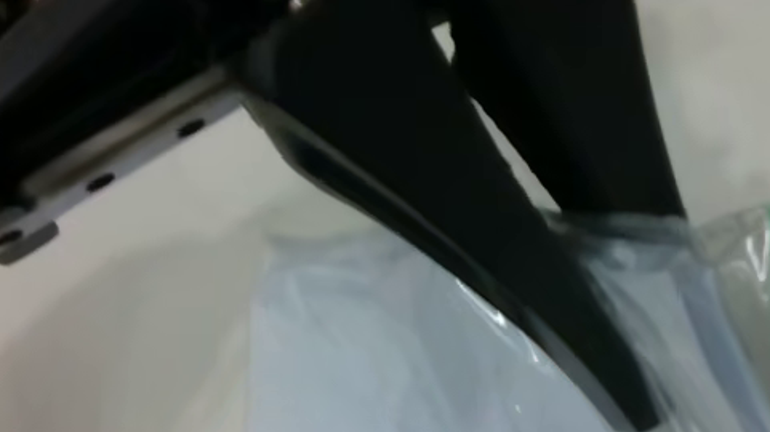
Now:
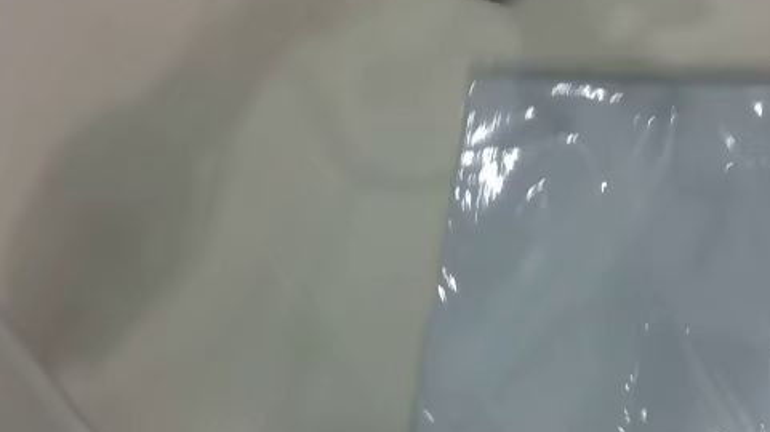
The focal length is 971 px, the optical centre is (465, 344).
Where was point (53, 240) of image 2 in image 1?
out of view
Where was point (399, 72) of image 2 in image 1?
hidden
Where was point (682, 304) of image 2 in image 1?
out of view
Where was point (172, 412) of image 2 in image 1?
out of view
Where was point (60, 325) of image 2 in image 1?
out of view
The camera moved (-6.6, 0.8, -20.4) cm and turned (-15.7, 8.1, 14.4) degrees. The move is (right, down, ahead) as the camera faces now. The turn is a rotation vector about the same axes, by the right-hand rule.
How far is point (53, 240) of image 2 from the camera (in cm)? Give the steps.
Same point in image 1: out of view, so can't triangulate
Estimated depth ≈ 62.6 cm
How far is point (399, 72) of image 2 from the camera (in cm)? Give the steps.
Same point in image 1: hidden, so can't triangulate
Estimated depth ≈ 52.8 cm
